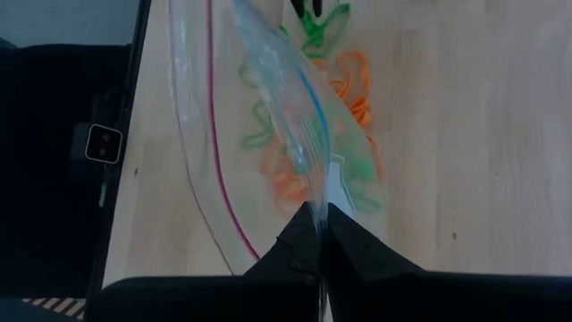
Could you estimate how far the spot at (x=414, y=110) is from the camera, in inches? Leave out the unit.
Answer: 11.4
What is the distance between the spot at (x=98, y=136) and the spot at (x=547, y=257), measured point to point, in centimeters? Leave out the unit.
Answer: 47.2
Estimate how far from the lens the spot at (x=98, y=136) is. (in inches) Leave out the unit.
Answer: 13.6
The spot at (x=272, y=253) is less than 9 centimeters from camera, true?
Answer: Yes.
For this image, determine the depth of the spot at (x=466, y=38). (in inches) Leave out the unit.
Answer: 11.3
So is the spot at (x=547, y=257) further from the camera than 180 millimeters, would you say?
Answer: Yes.
